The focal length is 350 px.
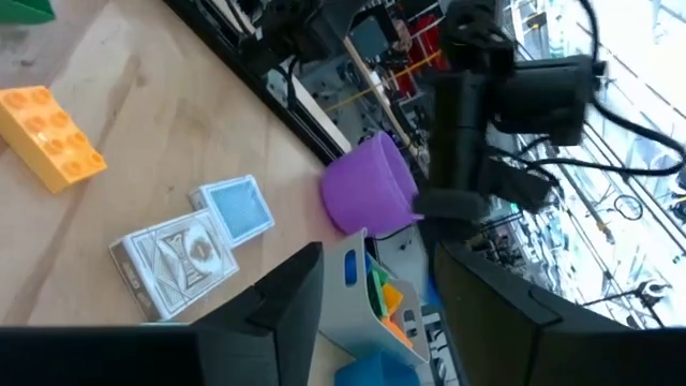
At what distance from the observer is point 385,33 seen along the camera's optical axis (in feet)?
6.87

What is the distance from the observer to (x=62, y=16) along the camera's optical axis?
28.1 centimetres

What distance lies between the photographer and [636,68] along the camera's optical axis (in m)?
3.50

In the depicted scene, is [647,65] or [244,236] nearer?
[244,236]

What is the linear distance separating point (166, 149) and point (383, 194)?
0.31 m

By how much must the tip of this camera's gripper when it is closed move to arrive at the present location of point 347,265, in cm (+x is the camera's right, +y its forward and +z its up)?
(-0.8, 33.7, -7.3)

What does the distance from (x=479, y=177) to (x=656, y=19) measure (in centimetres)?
446.6

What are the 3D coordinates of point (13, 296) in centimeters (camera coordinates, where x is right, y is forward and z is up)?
(-17.9, 18.5, -5.5)

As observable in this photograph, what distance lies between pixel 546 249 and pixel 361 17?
133.15 inches

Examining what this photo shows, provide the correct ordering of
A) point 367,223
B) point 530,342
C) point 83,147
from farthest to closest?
point 367,223
point 83,147
point 530,342

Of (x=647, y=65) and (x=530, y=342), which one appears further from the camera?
(x=647, y=65)

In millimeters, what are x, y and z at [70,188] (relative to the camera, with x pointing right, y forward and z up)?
(-186, 233, 4)

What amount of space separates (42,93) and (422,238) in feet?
0.99

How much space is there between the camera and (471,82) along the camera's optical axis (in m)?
0.31

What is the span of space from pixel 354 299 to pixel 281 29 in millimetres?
364

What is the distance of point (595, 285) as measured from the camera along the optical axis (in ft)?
12.08

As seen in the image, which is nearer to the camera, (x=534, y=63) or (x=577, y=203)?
(x=534, y=63)

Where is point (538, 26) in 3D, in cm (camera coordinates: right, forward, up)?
(230.7, 411.6, 200.4)

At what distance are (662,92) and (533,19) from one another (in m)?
1.62

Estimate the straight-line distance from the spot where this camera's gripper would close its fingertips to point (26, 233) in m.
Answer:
0.22

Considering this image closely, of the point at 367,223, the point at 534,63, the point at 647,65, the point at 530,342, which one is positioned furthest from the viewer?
the point at 647,65

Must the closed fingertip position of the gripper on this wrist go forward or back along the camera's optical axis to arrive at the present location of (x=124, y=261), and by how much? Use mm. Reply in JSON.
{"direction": "forward", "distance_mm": 127}

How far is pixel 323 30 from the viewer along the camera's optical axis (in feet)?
1.49

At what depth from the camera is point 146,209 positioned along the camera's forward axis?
0.28 metres

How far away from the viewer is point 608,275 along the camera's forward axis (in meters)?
3.62

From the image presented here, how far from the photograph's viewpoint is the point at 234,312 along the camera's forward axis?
0.202ft

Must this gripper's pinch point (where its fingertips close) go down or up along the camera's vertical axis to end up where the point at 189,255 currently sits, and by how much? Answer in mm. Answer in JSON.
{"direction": "down", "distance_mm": 31}
